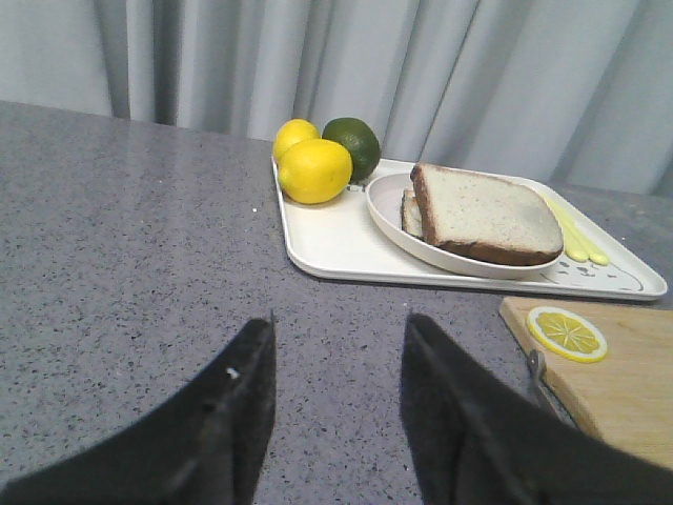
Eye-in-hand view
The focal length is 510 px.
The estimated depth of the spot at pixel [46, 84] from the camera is 24 inches.
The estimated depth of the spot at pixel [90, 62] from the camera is 24 inches.
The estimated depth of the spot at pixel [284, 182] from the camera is 20 inches.
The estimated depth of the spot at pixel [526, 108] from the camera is 30 inches.
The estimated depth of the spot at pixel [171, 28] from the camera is 25 inches.
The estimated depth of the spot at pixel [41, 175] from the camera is 19 inches.
